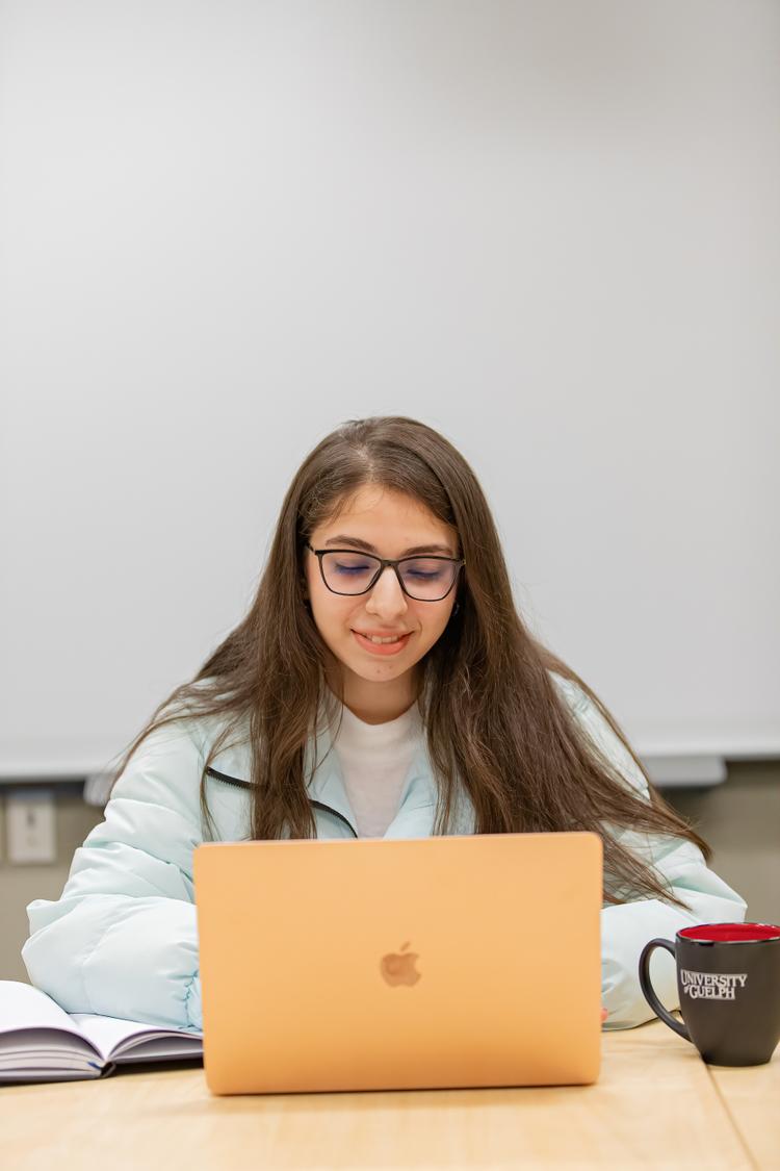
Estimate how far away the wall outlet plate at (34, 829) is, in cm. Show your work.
Endpoints: (30, 792), (30, 865)
Actual size ≈ 13.9 cm
Size in pixels = 865 - 792 = 73 px
Focal length ≈ 1260 px
Depth = focal length × actual size / size in pixels = 1260 × 13.9 / 73 = 239.9 cm
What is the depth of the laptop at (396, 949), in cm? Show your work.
Endpoints: (199, 967), (601, 957)
Actual size ≈ 29.3 cm
Size in pixels = √((601 - 199)² + (967 - 957)²) = 402 px
Depth = focal length × actual size / size in pixels = 1260 × 29.3 / 402 = 91.8 cm
